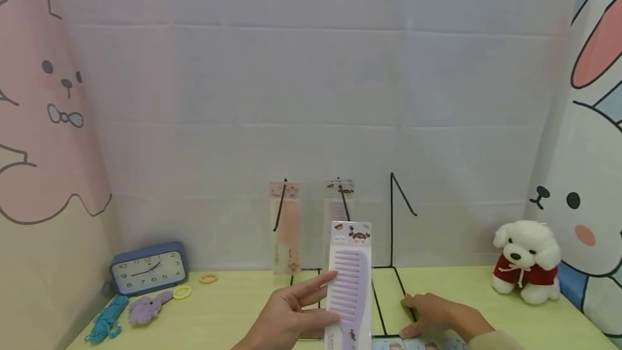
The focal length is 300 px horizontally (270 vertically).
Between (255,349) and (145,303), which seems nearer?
(255,349)

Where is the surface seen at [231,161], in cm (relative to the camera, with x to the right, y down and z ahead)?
(-17.1, -3.2, 66.7)

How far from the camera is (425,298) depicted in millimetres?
542

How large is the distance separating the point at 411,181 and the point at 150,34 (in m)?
0.592

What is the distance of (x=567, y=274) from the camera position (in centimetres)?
61.4

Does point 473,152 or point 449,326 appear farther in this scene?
point 473,152

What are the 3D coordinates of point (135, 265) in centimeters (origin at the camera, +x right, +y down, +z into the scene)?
(-39.2, 22.4, 69.6)

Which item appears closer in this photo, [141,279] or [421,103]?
[421,103]

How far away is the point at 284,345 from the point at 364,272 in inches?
5.58

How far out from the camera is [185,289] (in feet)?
2.284

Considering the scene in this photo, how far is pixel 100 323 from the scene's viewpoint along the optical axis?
0.601m

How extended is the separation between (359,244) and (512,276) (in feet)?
1.366

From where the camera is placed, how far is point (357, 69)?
57.7cm

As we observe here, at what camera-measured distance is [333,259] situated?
43.3 cm

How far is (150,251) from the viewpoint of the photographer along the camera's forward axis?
701mm

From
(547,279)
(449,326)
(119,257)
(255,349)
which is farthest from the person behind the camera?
(119,257)

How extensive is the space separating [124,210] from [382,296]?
621 millimetres

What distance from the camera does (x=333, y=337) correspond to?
385 millimetres

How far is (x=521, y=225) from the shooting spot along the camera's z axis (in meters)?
0.598

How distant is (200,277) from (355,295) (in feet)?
1.559

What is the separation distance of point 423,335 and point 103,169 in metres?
0.774

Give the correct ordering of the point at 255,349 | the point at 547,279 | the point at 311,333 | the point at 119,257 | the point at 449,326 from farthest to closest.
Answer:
the point at 119,257 > the point at 547,279 > the point at 449,326 > the point at 311,333 > the point at 255,349

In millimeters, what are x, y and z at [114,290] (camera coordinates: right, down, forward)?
(-434, 283, 689)
